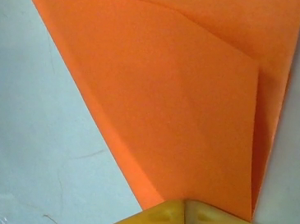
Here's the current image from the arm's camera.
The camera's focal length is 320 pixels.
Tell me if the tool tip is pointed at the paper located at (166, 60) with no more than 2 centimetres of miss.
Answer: Nope
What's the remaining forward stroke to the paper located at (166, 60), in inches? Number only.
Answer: 0.3
